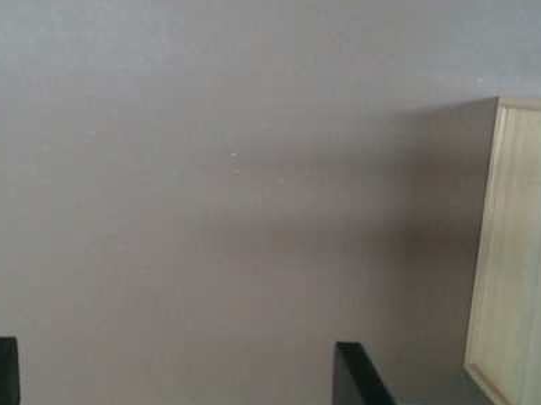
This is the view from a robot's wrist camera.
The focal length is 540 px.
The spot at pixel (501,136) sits 65.2 cm from the camera.
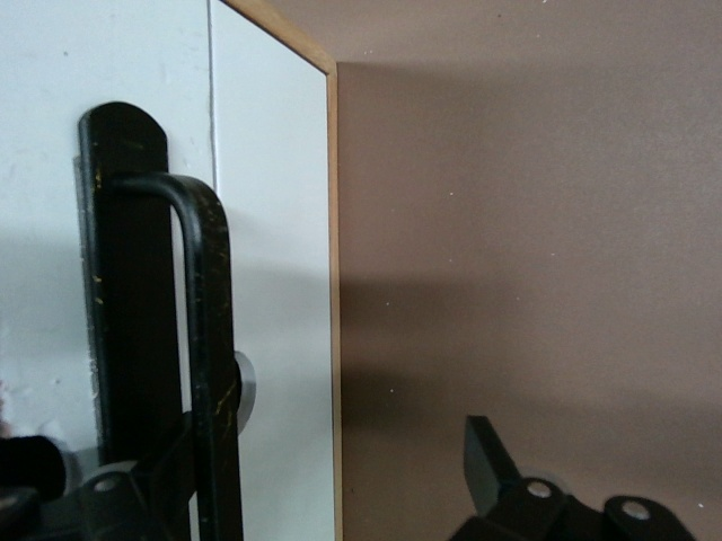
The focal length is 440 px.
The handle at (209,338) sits 12.0 cm from the camera.
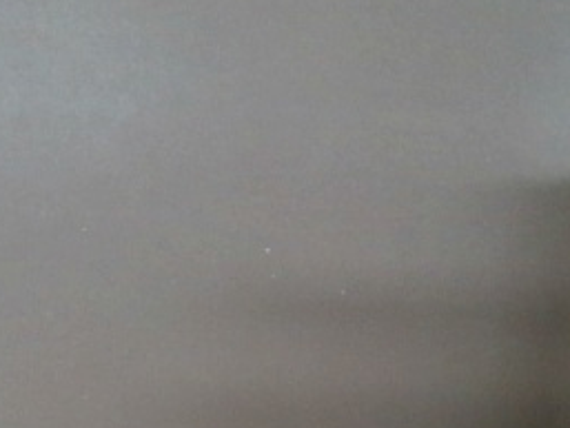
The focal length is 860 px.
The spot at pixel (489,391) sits 68.0 cm from the camera.
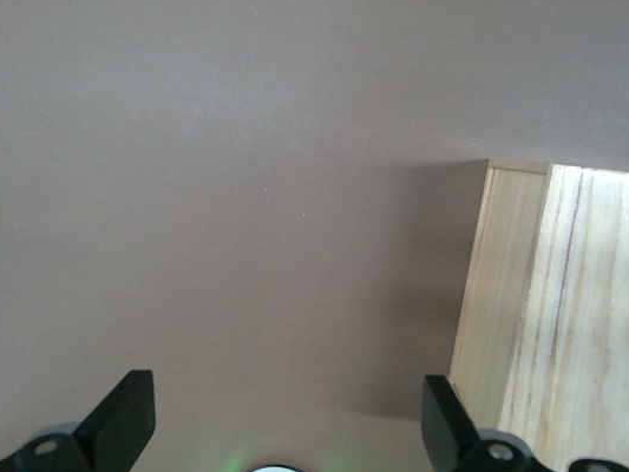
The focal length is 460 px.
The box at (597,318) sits 44.9 cm from the camera.
